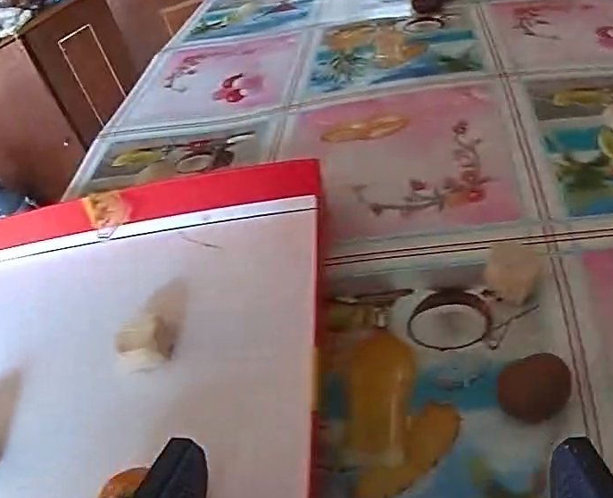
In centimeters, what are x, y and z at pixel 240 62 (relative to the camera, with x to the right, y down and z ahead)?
(-5.9, -15.9, 44.9)

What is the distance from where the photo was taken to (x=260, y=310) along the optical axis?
0.23 m

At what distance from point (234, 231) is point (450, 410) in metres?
0.14

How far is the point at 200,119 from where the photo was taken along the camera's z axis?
0.39 meters

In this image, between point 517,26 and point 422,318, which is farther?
point 517,26

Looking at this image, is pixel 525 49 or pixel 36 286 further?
pixel 525 49

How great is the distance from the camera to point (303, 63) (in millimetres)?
417

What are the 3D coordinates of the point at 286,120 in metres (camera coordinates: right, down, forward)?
(-0.014, -0.084, 0.357)

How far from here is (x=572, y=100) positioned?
293mm

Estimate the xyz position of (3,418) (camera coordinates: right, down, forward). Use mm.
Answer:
(-148, 75, 225)

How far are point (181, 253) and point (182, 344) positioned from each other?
0.06 m

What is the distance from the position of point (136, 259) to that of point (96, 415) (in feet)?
0.30

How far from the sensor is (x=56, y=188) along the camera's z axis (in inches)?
63.32

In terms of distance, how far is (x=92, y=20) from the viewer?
1333 mm

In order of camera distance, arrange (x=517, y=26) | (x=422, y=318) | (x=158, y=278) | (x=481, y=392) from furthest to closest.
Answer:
(x=517, y=26), (x=158, y=278), (x=422, y=318), (x=481, y=392)

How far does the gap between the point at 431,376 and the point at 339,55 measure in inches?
11.47

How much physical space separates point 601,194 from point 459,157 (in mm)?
79

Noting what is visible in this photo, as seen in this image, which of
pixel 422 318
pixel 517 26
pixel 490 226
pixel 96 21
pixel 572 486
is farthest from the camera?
pixel 96 21

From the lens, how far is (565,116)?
0.28m

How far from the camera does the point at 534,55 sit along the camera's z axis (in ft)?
1.12

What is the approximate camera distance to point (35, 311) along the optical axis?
273mm

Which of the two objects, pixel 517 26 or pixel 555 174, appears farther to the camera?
pixel 517 26

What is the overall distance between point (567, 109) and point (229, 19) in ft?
1.22
